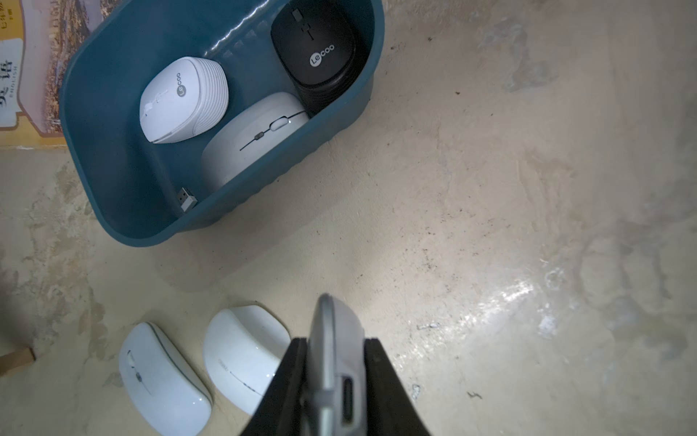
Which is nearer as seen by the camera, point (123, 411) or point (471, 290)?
point (471, 290)

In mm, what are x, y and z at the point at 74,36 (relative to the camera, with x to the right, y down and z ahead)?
(-260, -163, 241)

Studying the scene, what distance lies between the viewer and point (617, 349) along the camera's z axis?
0.163 meters

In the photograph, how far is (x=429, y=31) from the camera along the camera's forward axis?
18.7 centimetres

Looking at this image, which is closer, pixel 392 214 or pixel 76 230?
pixel 392 214

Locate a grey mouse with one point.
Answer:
(341,323)

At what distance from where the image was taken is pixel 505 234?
17.6 cm

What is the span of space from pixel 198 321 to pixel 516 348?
0.861ft

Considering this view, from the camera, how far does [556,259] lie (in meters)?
0.169

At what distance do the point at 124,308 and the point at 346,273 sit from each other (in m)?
0.228

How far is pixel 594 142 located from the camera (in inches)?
6.51

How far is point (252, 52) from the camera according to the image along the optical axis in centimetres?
21.2

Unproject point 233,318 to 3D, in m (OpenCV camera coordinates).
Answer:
(-0.086, 0.083, 0.202)

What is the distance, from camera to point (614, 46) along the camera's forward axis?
16.3 centimetres

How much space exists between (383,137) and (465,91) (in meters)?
0.067

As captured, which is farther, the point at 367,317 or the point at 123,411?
the point at 123,411

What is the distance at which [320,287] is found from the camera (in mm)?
202

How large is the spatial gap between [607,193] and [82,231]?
460 mm
